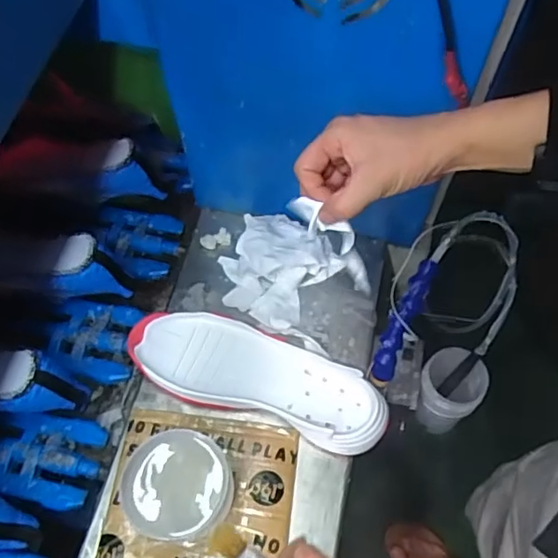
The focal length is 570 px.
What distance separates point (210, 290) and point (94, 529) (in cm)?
28.2

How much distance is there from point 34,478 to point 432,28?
0.594 meters

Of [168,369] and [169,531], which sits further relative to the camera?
[168,369]

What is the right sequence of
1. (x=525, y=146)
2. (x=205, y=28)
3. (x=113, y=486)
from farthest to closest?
(x=113, y=486)
(x=205, y=28)
(x=525, y=146)

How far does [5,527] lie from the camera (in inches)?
21.45

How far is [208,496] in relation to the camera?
1.733ft

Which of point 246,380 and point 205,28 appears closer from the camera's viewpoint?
point 205,28

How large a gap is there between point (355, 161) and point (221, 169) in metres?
0.264

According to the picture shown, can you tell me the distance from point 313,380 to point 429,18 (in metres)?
0.361

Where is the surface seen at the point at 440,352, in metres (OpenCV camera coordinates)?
(0.198, 0.090, 0.705)

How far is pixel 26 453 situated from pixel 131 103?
0.411 meters

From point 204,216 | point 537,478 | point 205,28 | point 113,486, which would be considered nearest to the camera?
point 205,28

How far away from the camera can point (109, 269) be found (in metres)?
0.670

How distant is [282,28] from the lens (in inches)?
19.20

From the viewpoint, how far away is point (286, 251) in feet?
2.231

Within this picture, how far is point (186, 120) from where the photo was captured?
61.2cm

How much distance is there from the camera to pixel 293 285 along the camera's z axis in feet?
2.255

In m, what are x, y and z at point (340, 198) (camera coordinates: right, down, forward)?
(0.048, -0.064, 0.453)

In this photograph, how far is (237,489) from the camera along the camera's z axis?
1.873ft

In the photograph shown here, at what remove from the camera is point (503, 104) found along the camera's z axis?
0.427 meters

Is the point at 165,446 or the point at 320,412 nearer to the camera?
the point at 165,446

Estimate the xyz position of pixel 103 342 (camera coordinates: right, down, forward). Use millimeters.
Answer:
(-212, 77, 696)

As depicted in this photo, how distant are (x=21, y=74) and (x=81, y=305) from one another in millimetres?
280
